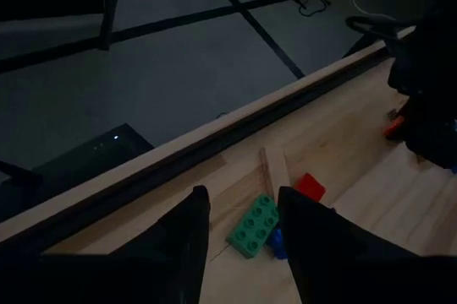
Measure how far the green block at (x=247, y=239) is from the gripper's fingertips. -> Estimated at 7 inches.
